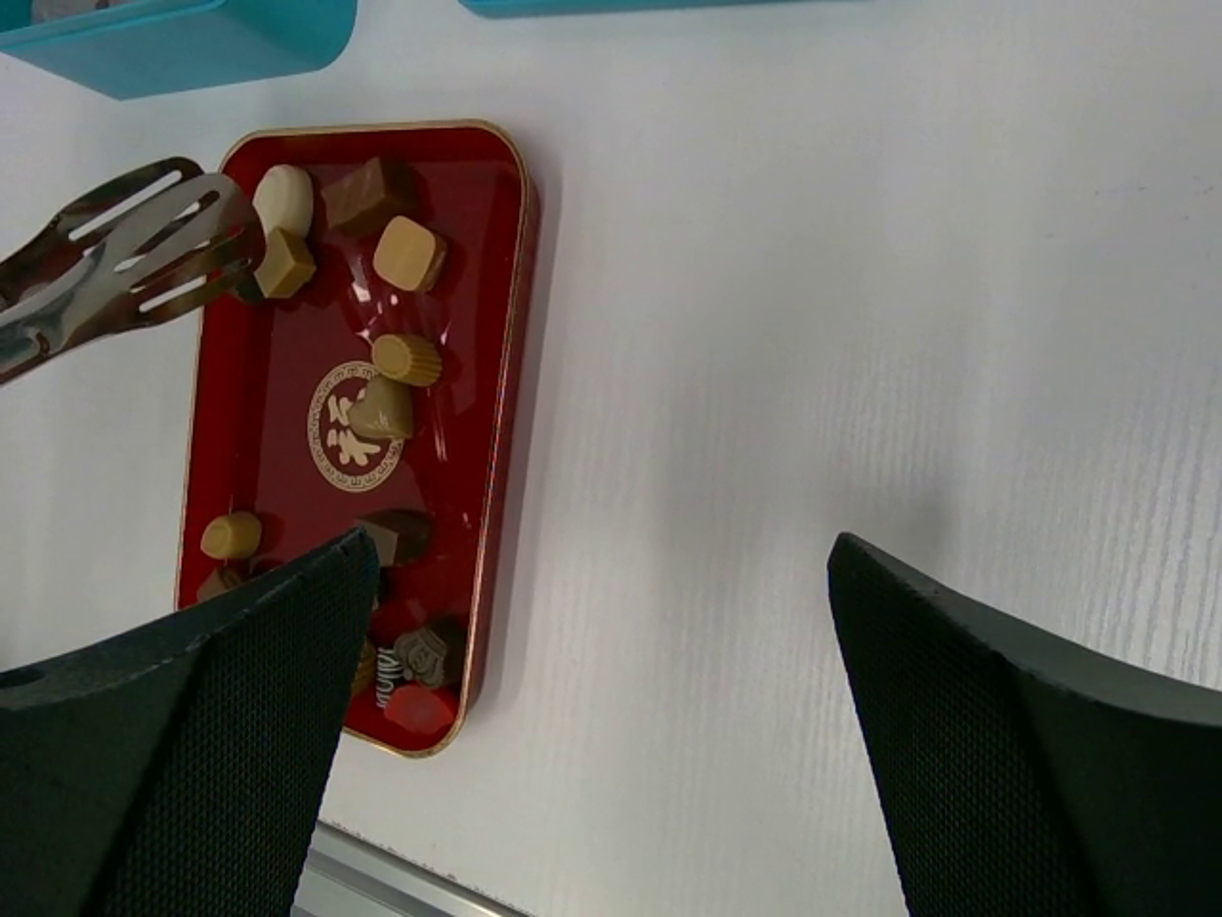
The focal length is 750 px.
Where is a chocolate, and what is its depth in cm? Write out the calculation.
Position in the image: (375, 191)
Edges: (327, 223), (413, 172)
Span in the image = √((413 − 327)² + (223 − 172)²) = 100 px
Actual span ≈ 4.1 cm
Distance from the camera = focal length × actual span ÷ span in the image = 750 × 4.1 ÷ 100 = 30.7 cm
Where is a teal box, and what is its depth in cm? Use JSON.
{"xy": [138, 48], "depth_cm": 32.2}
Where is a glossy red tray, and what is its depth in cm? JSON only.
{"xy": [277, 362], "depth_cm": 33.6}
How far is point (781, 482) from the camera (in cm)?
24.0
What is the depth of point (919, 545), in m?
0.22
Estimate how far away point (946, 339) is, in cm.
21.8
